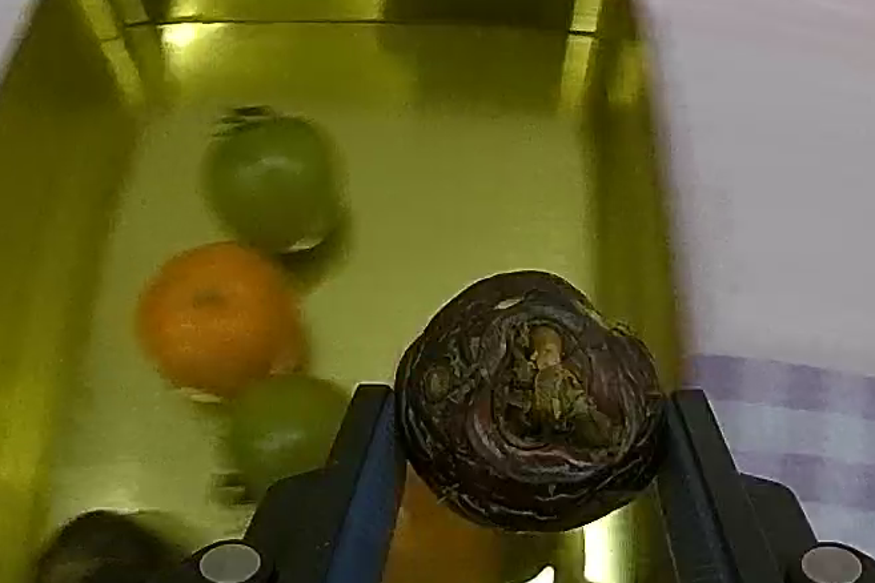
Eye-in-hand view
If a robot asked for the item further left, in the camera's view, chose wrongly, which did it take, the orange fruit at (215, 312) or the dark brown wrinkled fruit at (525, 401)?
the dark brown wrinkled fruit
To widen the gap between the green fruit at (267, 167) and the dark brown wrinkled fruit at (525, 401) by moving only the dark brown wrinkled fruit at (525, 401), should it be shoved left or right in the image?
right
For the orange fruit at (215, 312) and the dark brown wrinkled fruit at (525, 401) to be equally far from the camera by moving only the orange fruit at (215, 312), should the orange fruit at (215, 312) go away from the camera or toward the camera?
toward the camera
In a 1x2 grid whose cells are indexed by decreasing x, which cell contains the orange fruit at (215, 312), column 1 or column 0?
column 1
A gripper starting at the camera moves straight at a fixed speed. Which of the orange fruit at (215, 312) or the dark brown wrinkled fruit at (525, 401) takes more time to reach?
the orange fruit
